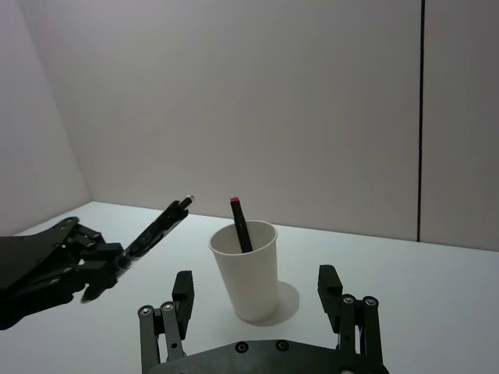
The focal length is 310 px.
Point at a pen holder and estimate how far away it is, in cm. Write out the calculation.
Location: (248, 273)
Opposite edges: (220, 271), (277, 270)
Size in the image = sqrt((277 - 220)^2 + (271 - 270)^2) = 57 px
Real size: about 7.2 cm
Distance from the camera = focal length * real size / size in the image = 310 * 7.2 / 57 = 39.2 cm
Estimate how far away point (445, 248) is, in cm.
47.6
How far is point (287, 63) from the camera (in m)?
0.502
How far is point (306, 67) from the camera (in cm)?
48.9
